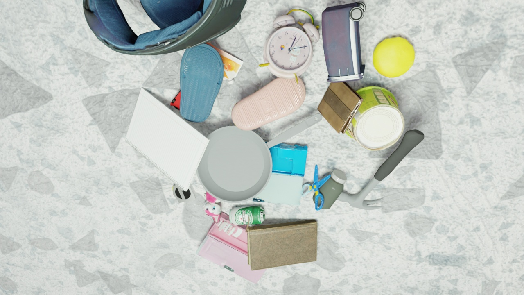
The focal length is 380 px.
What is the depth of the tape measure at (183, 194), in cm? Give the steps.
Edges: (172, 193), (195, 193)
Actual size across the view ≈ 6.7 cm
Size in pixels = 195 − 172 = 23 px
Depth = focal length × actual size / size in pixels = 380 × 6.7 / 23 = 110.7 cm
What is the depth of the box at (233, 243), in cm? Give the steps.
Edges: (205, 236), (264, 270)
Actual size across the view ≈ 21.8 cm
Size in pixels = √((264 − 205)² + (270 − 236)²) = 68 px
Depth = focal length × actual size / size in pixels = 380 × 21.8 / 68 = 121.8 cm
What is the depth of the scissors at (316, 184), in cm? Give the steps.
Edges: (316, 164), (318, 210)
Actual size across the view ≈ 12.7 cm
Size in pixels = √((318 − 316)² + (210 − 164)²) = 46 px
Depth = focal length × actual size / size in pixels = 380 × 12.7 / 46 = 104.9 cm
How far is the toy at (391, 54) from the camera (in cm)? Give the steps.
Edges: (372, 57), (414, 57)
Actual size across the view ≈ 9.8 cm
Size in pixels = 414 − 372 = 42 px
Depth = focal length × actual size / size in pixels = 380 × 9.8 / 42 = 88.7 cm
